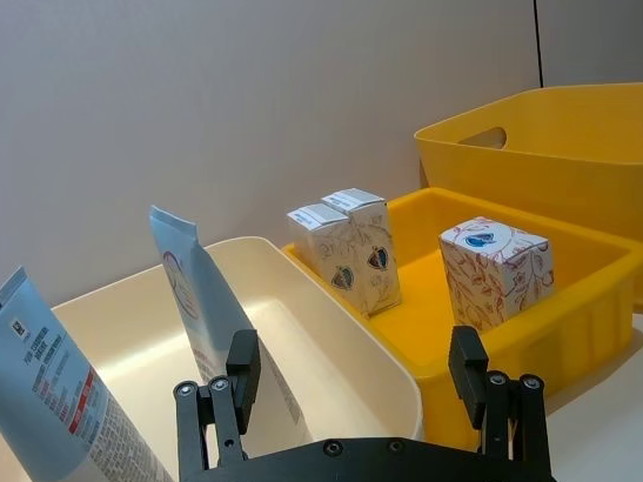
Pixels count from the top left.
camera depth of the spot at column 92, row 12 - 38.6 centimeters.
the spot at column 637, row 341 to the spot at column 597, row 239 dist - 7.6 centimeters.
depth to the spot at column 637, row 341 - 30.1 centimeters.
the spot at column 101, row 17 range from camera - 39.0 centimeters.
